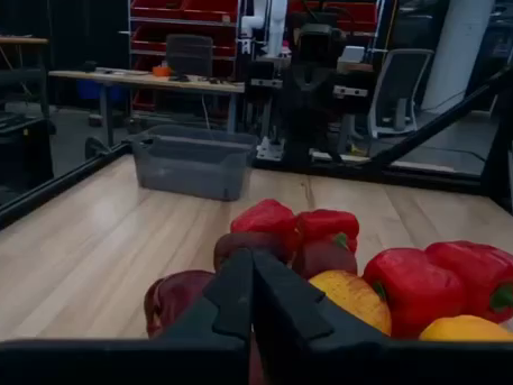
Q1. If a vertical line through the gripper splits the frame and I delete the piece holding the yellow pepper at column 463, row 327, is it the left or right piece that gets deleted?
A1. right

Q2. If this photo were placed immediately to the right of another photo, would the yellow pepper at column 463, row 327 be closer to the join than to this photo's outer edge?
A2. no

